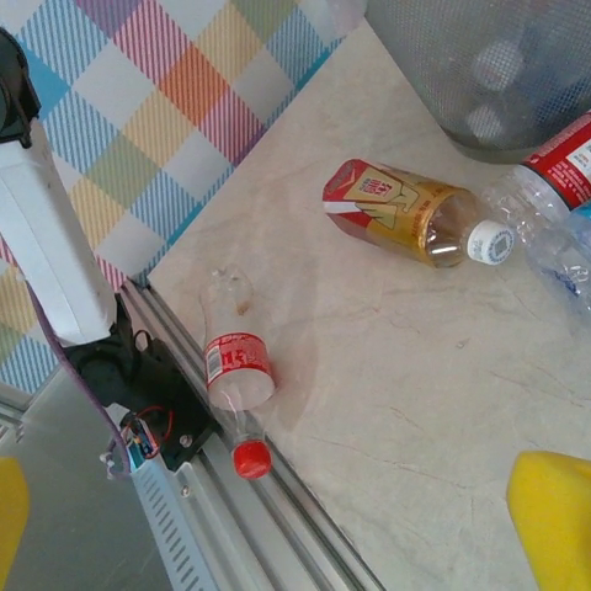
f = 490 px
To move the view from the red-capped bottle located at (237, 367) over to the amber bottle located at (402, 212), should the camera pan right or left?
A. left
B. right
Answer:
B
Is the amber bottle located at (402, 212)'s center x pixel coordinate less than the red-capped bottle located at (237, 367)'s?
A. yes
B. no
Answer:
B
